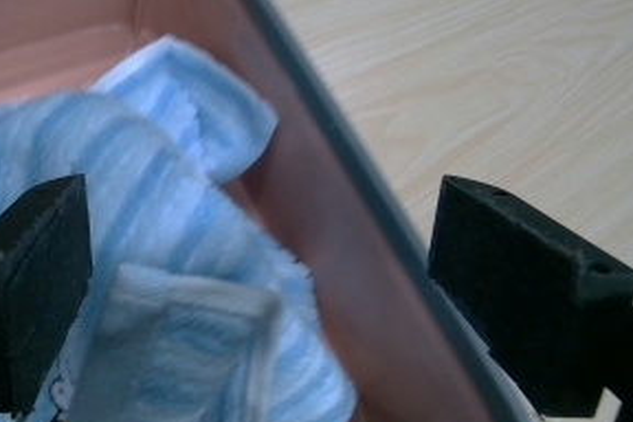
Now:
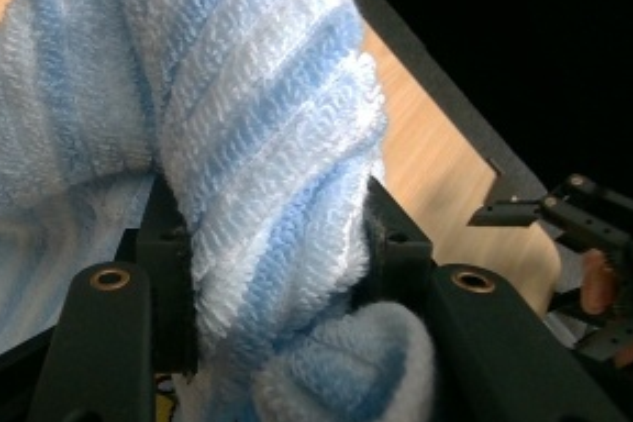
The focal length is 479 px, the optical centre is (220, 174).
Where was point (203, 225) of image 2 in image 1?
out of view
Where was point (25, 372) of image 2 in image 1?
on the gripper
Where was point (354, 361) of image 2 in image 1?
out of view
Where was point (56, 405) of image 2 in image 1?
on the gripper
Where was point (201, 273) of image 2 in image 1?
out of view
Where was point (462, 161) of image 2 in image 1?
out of view
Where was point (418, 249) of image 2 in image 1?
on the gripper
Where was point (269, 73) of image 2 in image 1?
out of view
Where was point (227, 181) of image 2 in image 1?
out of view
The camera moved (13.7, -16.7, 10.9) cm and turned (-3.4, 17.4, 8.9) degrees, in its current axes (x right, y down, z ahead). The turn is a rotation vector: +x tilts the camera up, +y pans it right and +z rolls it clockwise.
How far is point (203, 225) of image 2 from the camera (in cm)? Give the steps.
In image 1: out of view, so can't triangulate
Estimated depth ≈ 7.9 cm
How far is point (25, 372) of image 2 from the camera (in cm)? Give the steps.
In image 1: it moves with the camera, so can't triangulate
Estimated depth ≈ 6.6 cm
